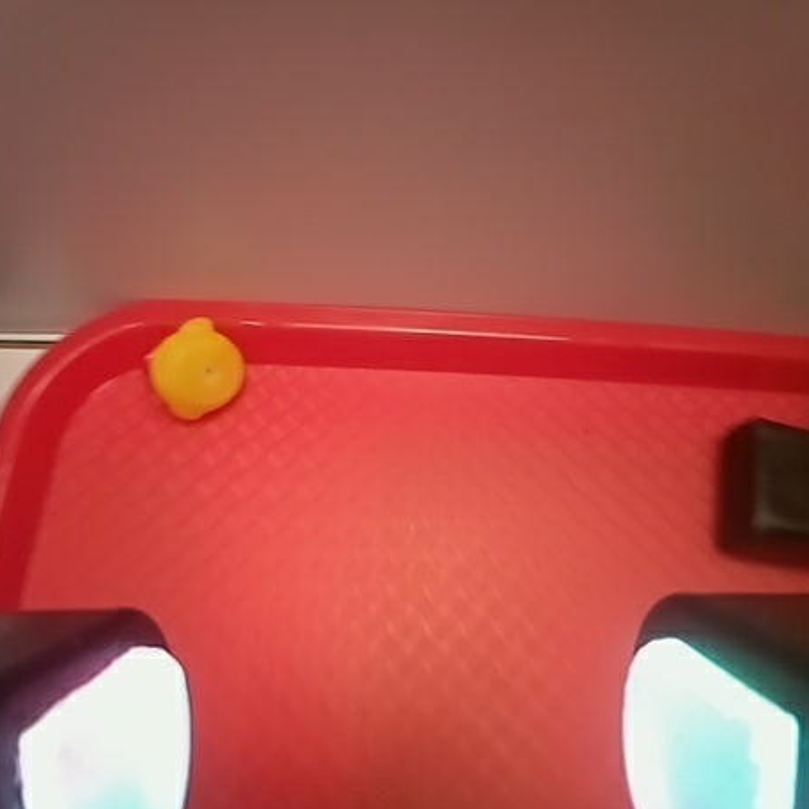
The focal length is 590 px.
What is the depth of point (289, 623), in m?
0.197
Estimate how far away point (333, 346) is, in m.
0.229
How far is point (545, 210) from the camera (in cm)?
19.5
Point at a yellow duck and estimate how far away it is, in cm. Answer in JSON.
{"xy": [194, 366], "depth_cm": 21.0}
